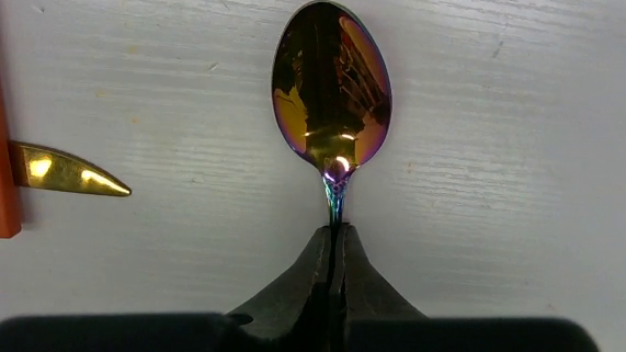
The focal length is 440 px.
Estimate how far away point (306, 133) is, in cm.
12.7
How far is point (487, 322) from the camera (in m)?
0.034
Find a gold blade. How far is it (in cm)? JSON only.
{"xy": [42, 168], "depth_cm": 13.7}
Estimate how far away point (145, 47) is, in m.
0.126
